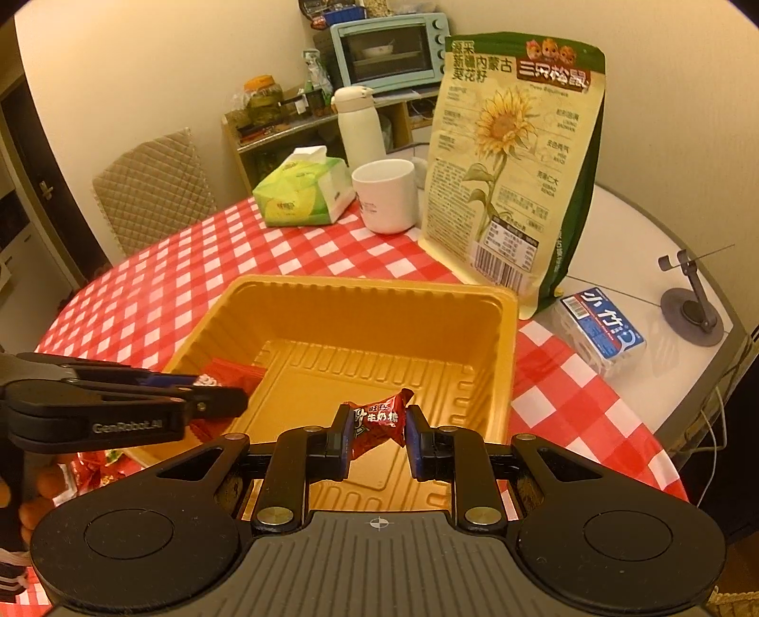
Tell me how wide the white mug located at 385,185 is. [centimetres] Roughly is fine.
8
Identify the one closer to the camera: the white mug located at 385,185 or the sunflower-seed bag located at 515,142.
sunflower-seed bag
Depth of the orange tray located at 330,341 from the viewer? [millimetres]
346
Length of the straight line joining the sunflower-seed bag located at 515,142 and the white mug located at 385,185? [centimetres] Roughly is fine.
19
